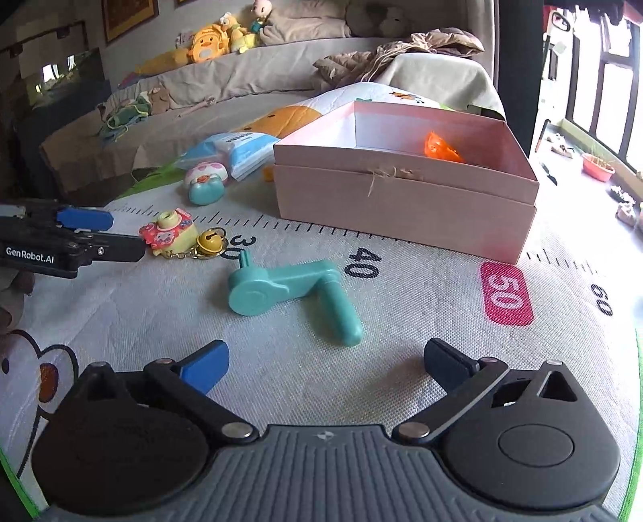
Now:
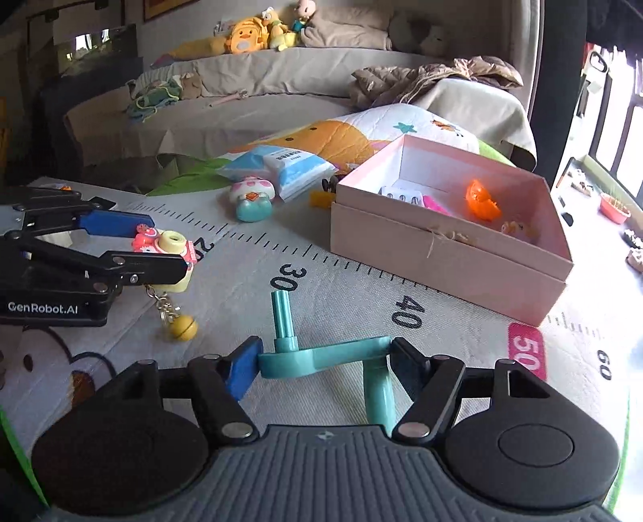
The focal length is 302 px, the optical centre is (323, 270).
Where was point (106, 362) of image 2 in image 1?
[69, 352]
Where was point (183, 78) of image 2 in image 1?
[151, 94]
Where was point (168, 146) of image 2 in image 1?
[141, 161]
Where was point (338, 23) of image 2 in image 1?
[295, 18]
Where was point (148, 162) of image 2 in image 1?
[124, 179]
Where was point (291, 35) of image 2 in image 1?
[251, 36]
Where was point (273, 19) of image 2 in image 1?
[231, 23]
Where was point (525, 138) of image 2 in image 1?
[491, 99]
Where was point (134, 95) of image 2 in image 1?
[105, 117]
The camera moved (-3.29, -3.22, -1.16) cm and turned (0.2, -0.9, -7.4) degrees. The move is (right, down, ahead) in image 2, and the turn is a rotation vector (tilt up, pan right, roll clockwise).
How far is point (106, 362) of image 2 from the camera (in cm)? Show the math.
Same point in image 1: (69, 352)
Lens distortion: too large to triangulate
Depth ≈ 17.3 cm
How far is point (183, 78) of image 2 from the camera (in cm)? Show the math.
Same point in image 1: (151, 94)
Lens distortion: too large to triangulate
Depth ≈ 143.6 cm
